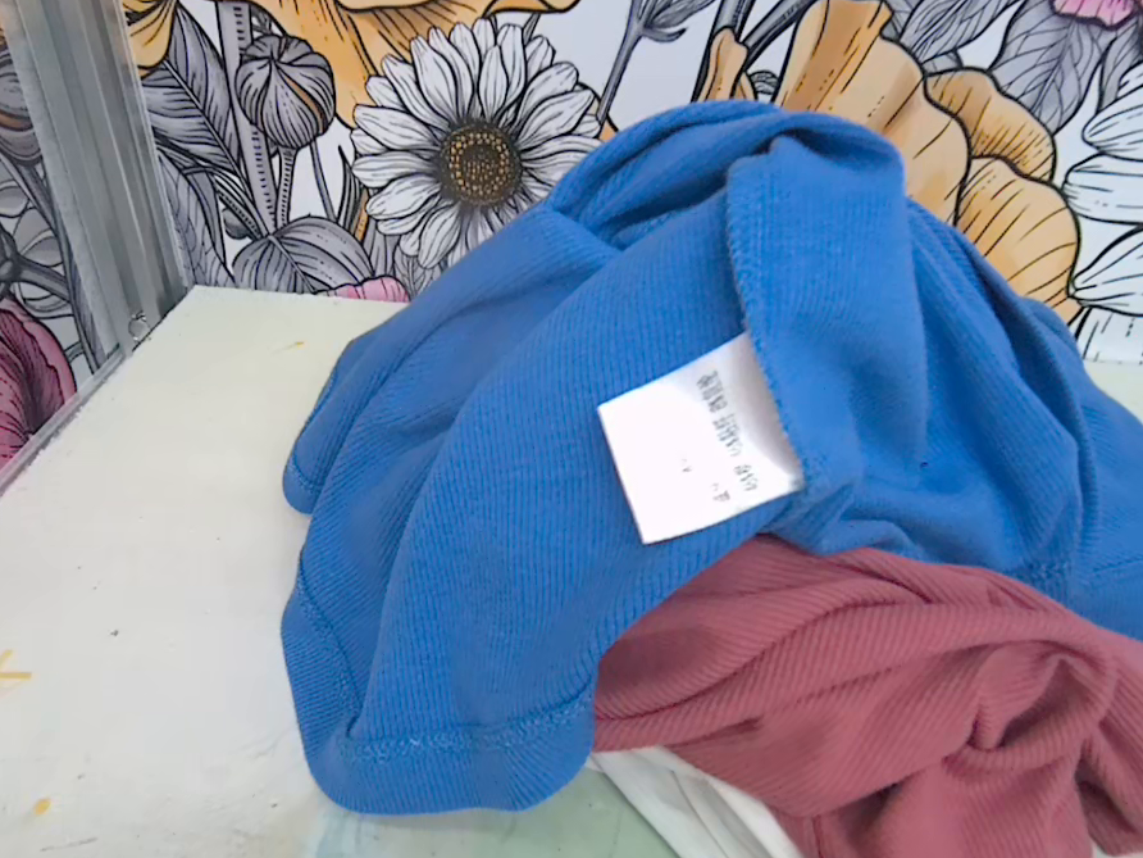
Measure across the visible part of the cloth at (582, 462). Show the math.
True size: about 22.4 cm
Edges: (308, 530), (1071, 342)
Apparent size = sqrt((1071 - 308)^2 + (530 - 342)^2) = 786 px
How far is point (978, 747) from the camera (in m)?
0.193
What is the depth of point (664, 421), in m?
0.168
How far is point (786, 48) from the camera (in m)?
0.380
